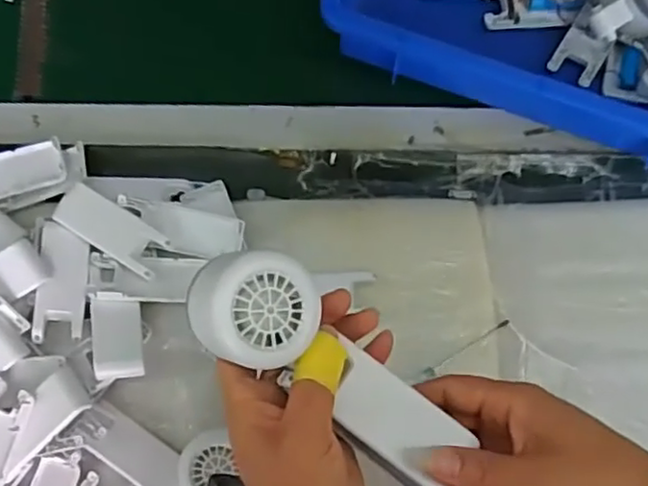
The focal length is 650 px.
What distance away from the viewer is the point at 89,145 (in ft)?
1.851

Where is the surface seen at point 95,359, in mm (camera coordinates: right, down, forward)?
(-177, 91, 489)

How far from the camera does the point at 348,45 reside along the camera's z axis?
57.9 cm

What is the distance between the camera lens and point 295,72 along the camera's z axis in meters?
0.621

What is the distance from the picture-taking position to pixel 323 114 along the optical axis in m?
0.593

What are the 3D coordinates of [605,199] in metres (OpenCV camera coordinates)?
(0.234, -0.034, 0.564)

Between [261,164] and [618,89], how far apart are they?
0.309 m

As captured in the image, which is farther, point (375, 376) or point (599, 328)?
point (599, 328)

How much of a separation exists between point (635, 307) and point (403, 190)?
8.30 inches

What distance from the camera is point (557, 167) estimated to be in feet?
1.899

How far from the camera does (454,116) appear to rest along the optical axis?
1.947 ft

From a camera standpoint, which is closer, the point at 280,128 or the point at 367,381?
the point at 367,381

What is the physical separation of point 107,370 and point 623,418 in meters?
0.409

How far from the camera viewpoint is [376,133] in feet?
1.928

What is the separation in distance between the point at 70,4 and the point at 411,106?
0.336m

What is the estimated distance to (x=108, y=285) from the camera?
0.511m

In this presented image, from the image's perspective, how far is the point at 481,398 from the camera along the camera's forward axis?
34.1 centimetres

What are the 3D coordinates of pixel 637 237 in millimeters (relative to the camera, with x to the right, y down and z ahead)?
(253, -2, 542)

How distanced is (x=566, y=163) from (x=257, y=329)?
379 mm

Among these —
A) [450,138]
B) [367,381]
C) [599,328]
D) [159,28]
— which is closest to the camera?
[367,381]

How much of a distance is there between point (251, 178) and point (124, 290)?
0.147m

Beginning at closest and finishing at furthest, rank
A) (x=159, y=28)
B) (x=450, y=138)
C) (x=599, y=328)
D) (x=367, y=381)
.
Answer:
(x=367, y=381)
(x=599, y=328)
(x=450, y=138)
(x=159, y=28)
